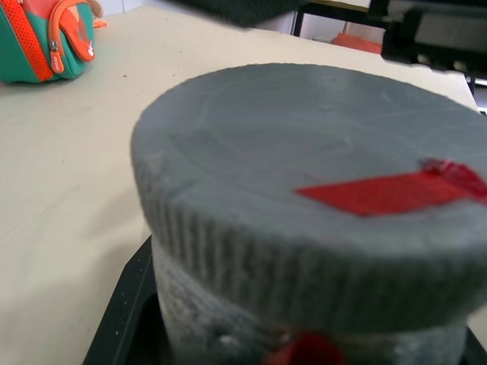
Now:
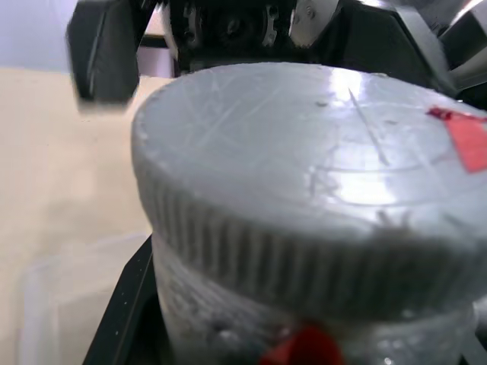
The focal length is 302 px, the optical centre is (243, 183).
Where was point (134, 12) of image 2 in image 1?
out of view
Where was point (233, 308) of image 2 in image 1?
moved
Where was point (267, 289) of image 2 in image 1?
on the gripper
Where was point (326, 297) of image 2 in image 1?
on the gripper
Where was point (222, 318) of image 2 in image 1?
moved
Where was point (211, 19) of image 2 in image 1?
out of view
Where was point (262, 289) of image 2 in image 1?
on the gripper
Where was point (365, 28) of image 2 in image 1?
out of view
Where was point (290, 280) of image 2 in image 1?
on the gripper
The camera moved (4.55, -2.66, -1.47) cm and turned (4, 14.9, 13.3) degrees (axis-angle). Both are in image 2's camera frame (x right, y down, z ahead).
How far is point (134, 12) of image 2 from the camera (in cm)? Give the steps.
Same point in image 1: out of view, so can't triangulate
Depth by eye ≈ 10.6 cm
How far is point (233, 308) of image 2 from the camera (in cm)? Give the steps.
Same point in image 1: it moved, so can't triangulate
Depth by eye ≈ 6.8 cm
